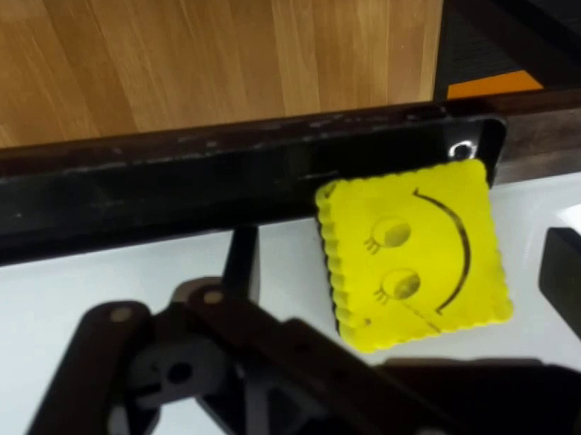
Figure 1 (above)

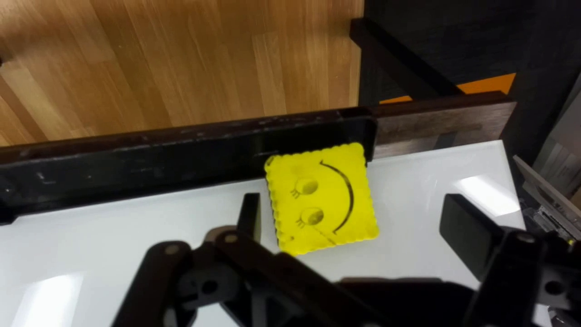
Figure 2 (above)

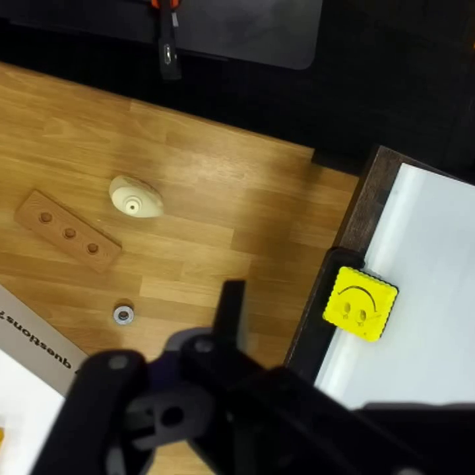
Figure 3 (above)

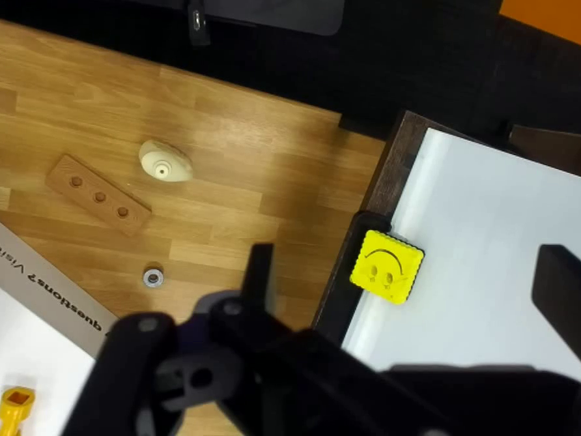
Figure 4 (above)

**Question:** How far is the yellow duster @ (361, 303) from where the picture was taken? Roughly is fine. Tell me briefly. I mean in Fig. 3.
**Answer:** It's about 41 centimeters away.

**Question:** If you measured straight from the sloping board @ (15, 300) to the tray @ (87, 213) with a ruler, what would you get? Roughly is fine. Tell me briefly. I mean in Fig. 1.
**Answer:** About 4 centimeters.

